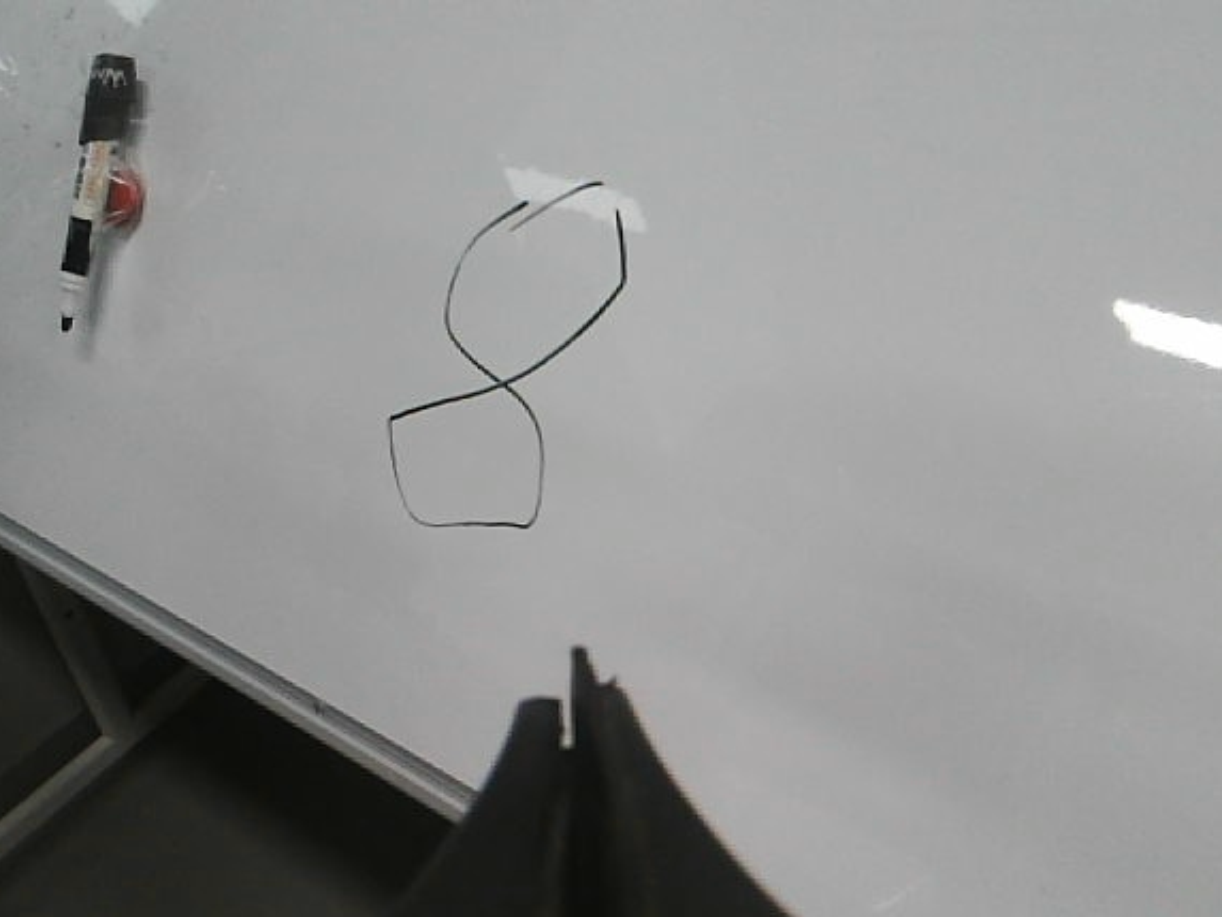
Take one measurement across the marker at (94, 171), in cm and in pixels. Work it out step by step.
True span ≈ 15.0 cm
Edge pixels: (63, 331), (118, 55)
Span in the image = sqrt((118 - 63)^2 + (331 - 55)^2) = 281 px
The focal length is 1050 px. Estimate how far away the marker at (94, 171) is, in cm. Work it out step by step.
Depth = focal length * true span / span in the image = 1050 * 15.0 / 281 = 56.0 cm
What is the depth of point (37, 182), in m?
0.59
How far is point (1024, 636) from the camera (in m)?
0.34
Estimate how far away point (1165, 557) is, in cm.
31.7
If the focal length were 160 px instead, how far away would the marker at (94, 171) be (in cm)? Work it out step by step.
Depth = focal length * true span / span in the image = 160 * 15.0 / 281 = 8.5 cm
